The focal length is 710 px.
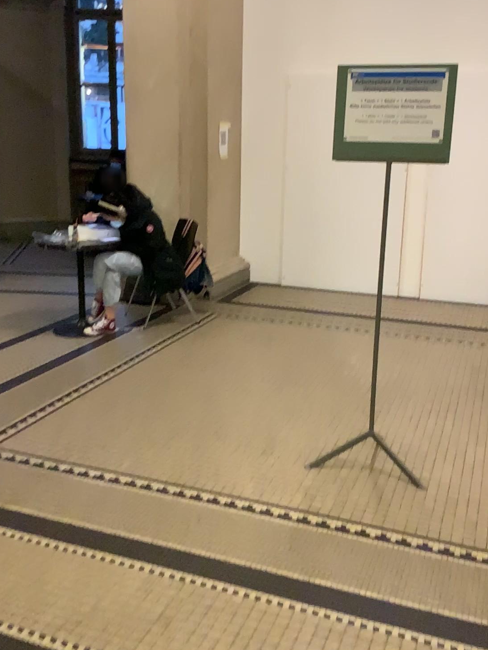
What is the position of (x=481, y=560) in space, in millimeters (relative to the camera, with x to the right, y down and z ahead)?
(882, 874, 2656)

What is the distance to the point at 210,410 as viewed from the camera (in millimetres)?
4026

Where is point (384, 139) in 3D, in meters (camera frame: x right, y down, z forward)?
(0.60, -0.79, 2.99)

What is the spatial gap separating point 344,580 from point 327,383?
80.3 inches

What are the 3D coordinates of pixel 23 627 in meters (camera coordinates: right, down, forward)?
(-0.68, 0.93, 2.26)

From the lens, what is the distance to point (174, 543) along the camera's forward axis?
2713 millimetres

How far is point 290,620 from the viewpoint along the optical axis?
7.56 feet

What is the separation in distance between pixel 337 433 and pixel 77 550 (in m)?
1.57

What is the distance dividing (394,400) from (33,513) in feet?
7.21

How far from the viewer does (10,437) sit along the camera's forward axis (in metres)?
3.61

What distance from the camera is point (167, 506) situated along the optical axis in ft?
9.76

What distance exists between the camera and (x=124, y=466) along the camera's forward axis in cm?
332

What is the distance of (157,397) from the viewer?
13.8 ft

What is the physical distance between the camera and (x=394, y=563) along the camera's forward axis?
8.59ft

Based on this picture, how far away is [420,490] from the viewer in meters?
3.15
